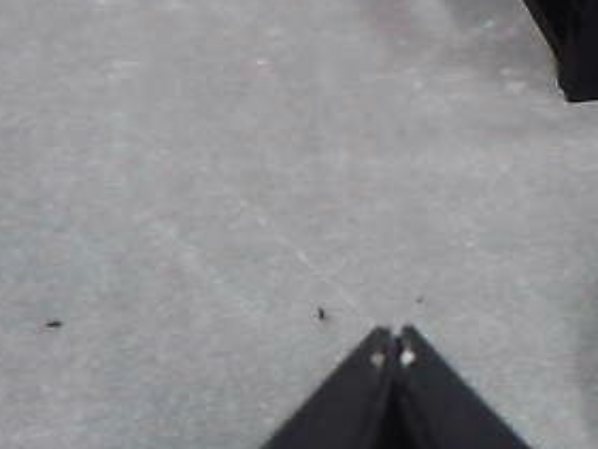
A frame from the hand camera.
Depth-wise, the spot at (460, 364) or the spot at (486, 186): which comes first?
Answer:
spot at (460, 364)
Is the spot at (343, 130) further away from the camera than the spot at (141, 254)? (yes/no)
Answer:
Yes.
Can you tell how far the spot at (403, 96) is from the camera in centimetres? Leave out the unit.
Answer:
35.3
